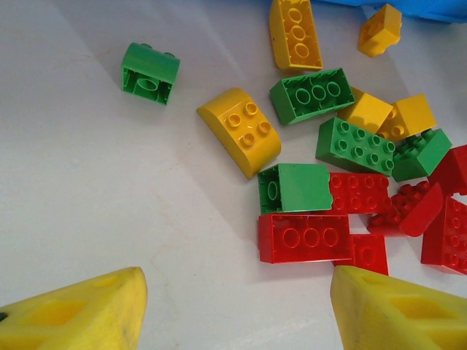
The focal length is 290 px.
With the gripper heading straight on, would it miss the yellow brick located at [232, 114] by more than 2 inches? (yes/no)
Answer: No.
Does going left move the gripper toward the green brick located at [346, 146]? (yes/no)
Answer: No.
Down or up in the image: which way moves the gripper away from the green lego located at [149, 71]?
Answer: down
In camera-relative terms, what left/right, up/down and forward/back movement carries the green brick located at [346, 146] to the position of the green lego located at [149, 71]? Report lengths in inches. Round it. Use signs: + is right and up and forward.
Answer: (-5, 2, -2)
